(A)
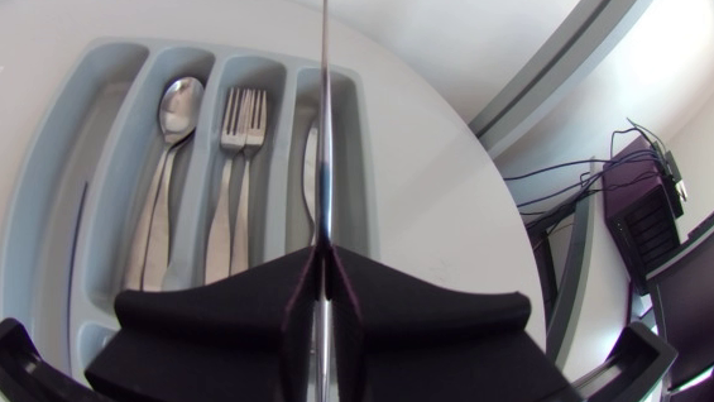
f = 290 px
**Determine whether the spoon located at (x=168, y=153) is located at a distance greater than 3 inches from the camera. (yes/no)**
Yes

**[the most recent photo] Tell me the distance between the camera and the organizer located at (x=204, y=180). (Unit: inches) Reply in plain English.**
Looks like 7.6 inches.

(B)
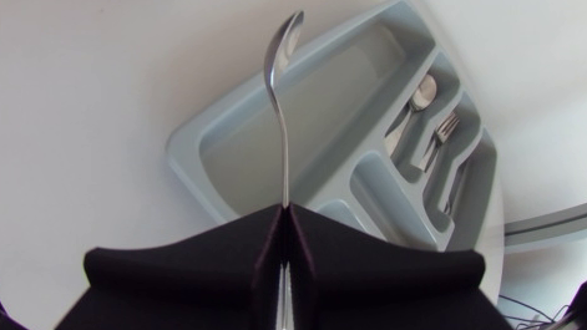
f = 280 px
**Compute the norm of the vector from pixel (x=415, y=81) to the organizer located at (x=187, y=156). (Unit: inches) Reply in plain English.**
Somewhere around 9.0 inches.

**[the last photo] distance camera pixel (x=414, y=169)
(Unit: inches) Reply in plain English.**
9.7 inches, roughly.

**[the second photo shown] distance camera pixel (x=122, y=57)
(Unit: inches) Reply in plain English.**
Roughly 6.5 inches.

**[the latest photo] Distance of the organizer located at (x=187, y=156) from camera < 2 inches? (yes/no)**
No

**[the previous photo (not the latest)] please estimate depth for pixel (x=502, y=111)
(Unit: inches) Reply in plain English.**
That's 14.6 inches.

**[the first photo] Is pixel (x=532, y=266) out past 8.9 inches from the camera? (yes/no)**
Yes

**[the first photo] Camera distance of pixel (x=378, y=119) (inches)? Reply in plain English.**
It's 12.9 inches away.

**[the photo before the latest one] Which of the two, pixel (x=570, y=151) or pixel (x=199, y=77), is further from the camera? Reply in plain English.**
I think pixel (x=570, y=151).

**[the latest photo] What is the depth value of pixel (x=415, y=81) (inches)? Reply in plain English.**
About 10.3 inches.

